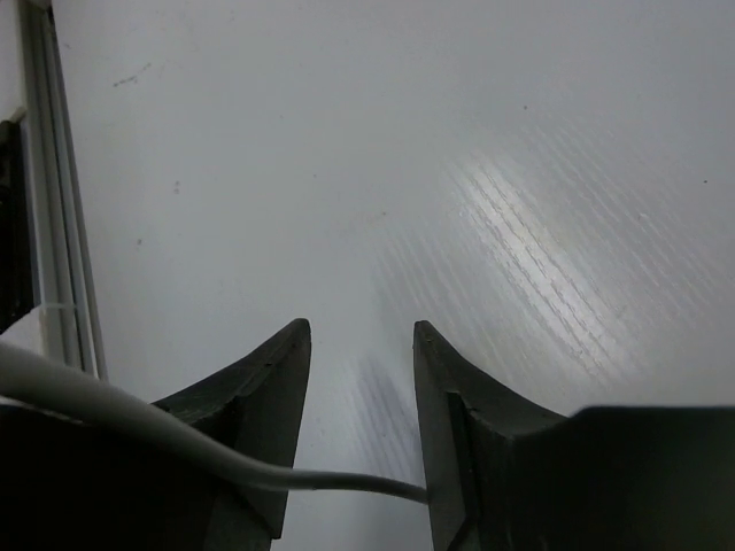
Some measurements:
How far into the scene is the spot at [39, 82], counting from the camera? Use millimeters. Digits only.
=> 403
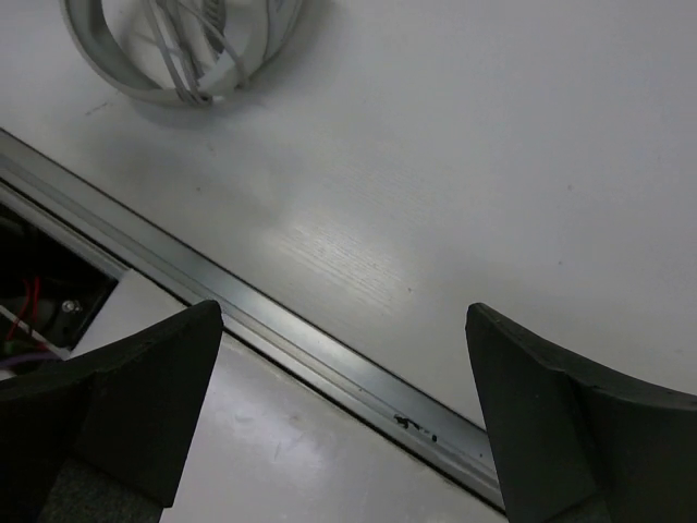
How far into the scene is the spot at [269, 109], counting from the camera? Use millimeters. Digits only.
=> 387
